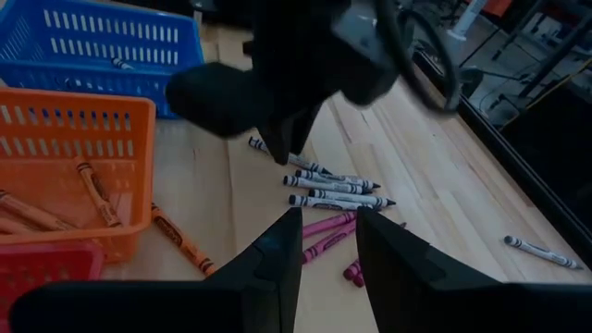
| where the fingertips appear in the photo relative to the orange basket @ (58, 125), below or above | below |
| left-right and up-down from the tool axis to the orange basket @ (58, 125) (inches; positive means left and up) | 7.2, 0.4 |
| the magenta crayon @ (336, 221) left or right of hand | right |
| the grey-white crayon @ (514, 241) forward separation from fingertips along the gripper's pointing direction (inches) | 6.9 |
